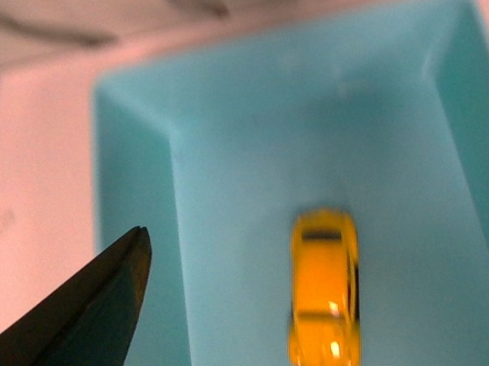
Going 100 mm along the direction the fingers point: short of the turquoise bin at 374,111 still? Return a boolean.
True
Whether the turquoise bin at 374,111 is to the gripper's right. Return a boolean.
True
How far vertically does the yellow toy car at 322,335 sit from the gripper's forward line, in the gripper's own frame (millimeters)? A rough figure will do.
170 mm down.
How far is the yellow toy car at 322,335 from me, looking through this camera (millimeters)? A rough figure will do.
Roughly 269 mm.
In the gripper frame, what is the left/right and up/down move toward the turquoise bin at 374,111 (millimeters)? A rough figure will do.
68 mm right, 90 mm down.
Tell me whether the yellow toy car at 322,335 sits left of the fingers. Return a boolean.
False
